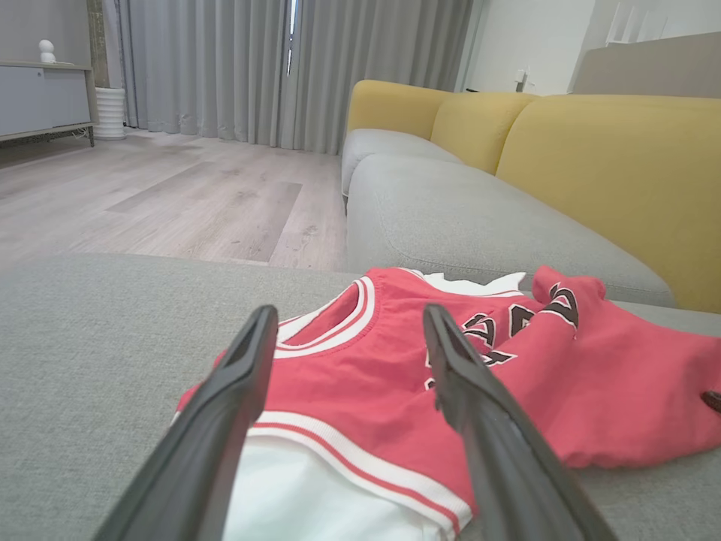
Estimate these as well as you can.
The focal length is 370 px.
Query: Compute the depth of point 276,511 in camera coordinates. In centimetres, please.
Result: 15.4 centimetres
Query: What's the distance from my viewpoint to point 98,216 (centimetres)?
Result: 137.8 centimetres
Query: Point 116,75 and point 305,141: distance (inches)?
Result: 65.2 inches
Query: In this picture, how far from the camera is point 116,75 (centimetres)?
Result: 301.1 centimetres
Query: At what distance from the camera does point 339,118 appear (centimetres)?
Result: 341.2 centimetres
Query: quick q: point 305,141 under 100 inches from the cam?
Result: no
